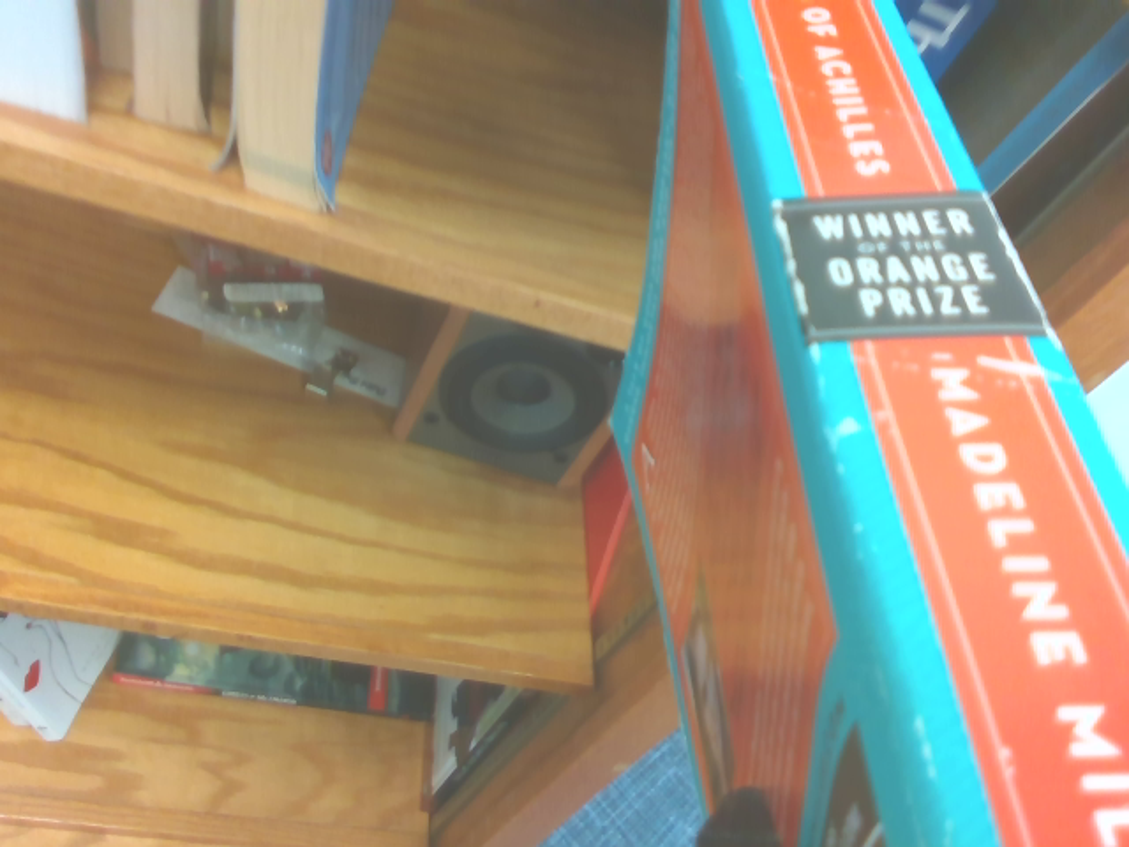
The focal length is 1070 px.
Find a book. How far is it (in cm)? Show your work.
Position in the image: (150, 662)
Opposite edges: (117, 657), (432, 699)
Apparent size = sqrt((432 - 117)^2 + (699 - 657)^2) = 318 px
Actual size: about 27.5 cm
Depth = focal length * actual size / apparent size = 1070 * 27.5 / 318 = 92.5 cm
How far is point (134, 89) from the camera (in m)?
0.390
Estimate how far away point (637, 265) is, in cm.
48.7
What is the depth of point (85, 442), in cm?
69.8
